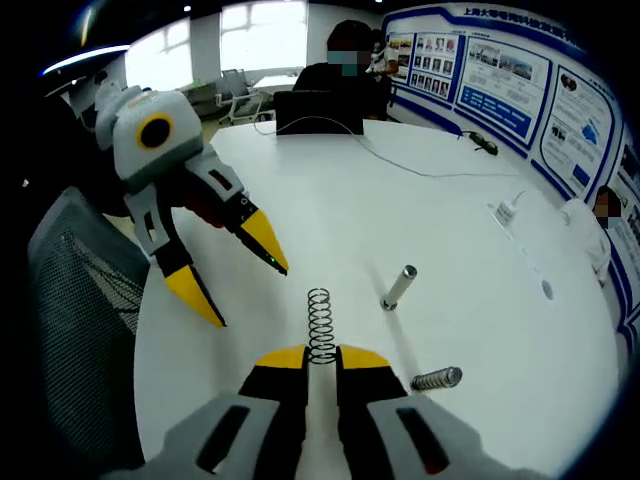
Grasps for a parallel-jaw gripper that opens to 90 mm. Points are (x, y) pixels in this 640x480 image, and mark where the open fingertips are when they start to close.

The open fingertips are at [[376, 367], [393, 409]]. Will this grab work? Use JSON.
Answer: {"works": false, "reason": "misses"}

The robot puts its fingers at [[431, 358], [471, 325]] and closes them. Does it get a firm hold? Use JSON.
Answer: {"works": false, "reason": "finger_hits_object"}

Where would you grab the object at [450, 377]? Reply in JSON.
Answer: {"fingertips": [[426, 361], [440, 399]]}

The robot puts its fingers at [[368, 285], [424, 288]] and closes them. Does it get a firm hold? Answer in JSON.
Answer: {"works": true}

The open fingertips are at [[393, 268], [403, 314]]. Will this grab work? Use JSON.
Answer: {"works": true}

